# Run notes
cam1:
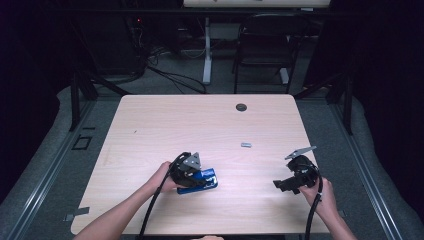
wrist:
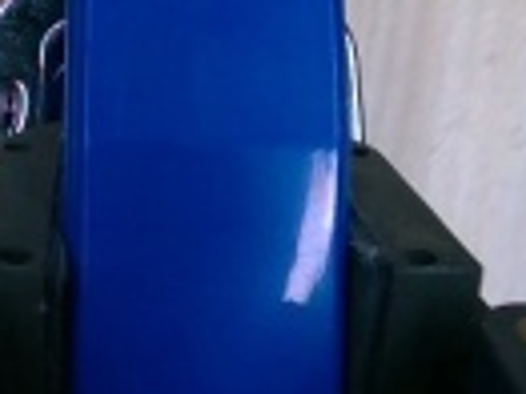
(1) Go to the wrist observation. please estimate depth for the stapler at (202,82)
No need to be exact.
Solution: about 76 mm
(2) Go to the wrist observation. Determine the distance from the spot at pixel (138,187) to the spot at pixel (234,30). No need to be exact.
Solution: about 16 mm
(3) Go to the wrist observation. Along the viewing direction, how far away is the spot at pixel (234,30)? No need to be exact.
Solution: about 77 mm
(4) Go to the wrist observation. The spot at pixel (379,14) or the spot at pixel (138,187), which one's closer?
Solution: the spot at pixel (138,187)
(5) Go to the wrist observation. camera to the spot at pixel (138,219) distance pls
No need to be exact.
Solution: about 75 mm
